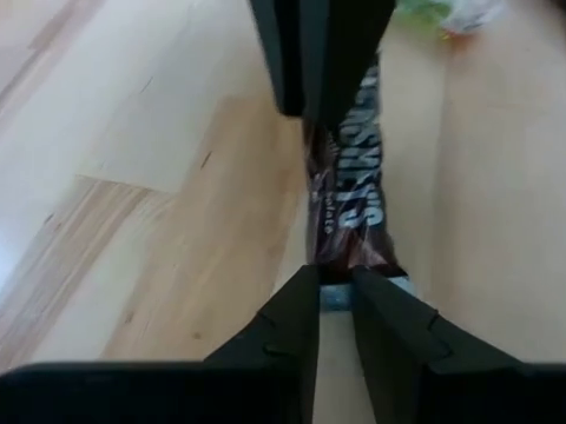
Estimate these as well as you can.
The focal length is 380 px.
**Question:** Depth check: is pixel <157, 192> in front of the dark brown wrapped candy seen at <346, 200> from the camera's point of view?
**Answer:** no

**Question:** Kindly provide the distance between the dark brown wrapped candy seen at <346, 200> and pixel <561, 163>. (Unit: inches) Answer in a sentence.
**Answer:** The straight-line distance between the dark brown wrapped candy seen at <346, 200> and pixel <561, 163> is 3.1 inches.

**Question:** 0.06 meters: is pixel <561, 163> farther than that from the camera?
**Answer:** yes

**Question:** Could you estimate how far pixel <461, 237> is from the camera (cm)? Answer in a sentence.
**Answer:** From the viewpoint of this photo, pixel <461, 237> is 11.7 centimeters away.

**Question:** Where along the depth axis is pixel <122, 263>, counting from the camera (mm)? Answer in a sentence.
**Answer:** The z-distance from the camera to pixel <122, 263> is 128 millimeters.

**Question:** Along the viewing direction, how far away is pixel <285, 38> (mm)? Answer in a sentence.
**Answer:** The depth of pixel <285, 38> is 105 millimeters.

